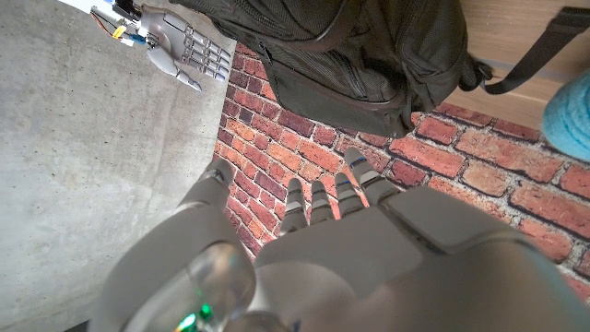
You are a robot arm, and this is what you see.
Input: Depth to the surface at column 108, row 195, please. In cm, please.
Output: 95.4 cm
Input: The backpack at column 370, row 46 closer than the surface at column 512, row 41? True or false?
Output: True
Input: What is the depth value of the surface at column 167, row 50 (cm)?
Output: 46.8 cm
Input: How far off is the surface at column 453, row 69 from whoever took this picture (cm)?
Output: 21.0 cm
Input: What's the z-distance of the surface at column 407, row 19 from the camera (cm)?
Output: 15.9 cm
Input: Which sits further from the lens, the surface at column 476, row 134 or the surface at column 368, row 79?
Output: The surface at column 476, row 134
